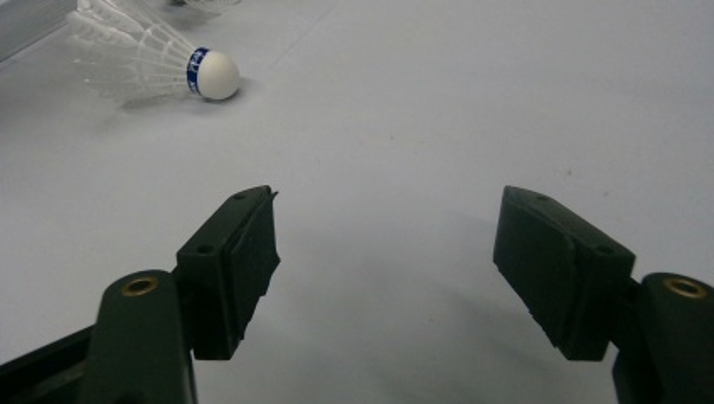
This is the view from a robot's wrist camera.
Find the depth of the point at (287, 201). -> 15.5 centimetres.
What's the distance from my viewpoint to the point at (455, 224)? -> 13.4 centimetres.
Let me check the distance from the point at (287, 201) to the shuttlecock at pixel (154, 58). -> 11.6 centimetres.
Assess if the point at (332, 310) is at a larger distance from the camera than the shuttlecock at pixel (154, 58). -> No.
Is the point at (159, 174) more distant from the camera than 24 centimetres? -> No.
